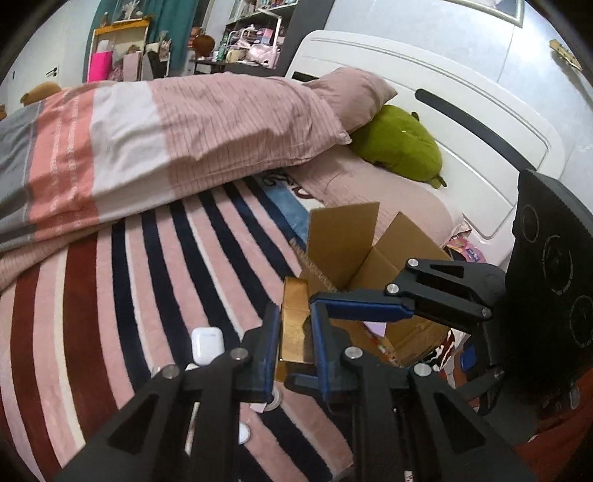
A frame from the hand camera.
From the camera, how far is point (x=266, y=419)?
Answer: about 22.2 cm
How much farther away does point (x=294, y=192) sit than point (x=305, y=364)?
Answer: about 49.1 cm
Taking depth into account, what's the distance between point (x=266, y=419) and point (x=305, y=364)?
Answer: about 21.1 cm
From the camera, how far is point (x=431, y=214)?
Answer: about 49.5 cm
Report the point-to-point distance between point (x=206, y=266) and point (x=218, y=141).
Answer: about 25.0 cm
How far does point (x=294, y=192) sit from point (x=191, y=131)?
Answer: about 30.2 cm
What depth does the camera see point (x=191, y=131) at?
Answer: about 37.8 cm
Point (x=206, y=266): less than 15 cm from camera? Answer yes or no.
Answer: no
